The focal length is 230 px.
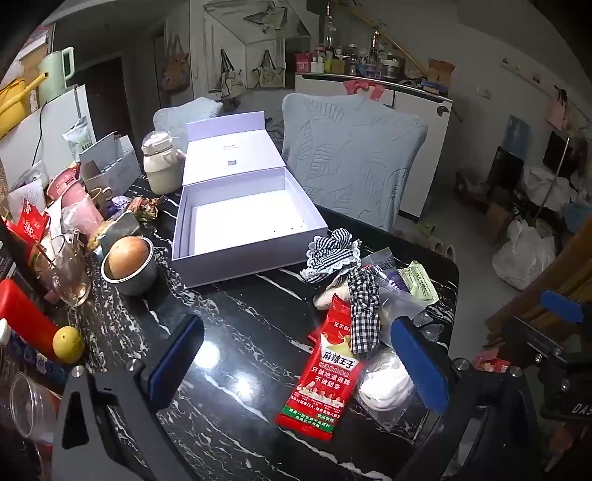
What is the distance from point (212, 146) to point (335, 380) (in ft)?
1.85

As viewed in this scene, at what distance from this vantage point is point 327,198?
663mm

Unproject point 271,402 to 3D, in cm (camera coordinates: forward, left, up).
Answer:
(19.9, 2.4, -16.0)

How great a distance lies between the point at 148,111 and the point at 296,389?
368.6cm

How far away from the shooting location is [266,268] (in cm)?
32.8

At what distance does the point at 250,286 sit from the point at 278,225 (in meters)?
0.14

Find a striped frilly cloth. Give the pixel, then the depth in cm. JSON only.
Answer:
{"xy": [333, 252], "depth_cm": 27.6}

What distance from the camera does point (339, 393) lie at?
0.610 feet

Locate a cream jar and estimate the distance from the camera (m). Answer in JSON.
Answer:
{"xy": [163, 163], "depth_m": 0.441}

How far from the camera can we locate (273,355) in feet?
0.79

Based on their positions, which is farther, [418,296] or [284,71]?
[284,71]

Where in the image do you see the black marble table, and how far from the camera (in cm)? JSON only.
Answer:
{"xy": [237, 318], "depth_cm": 27.4}

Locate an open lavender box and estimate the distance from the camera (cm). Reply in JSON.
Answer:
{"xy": [244, 218], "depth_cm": 41.8}

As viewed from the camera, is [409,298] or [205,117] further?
[205,117]

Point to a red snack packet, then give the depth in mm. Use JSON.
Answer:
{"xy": [328, 374], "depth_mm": 197}

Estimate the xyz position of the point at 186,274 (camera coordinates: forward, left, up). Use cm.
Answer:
(28.6, 14.9, -3.3)

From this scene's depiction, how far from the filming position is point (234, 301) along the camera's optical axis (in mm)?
292

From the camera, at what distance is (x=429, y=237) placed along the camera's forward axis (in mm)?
1456

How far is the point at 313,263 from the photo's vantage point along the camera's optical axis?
275mm

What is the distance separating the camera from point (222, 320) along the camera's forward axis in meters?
0.27

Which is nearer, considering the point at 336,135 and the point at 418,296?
the point at 418,296

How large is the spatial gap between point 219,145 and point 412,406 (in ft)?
2.10

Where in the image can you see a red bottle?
(22,315)
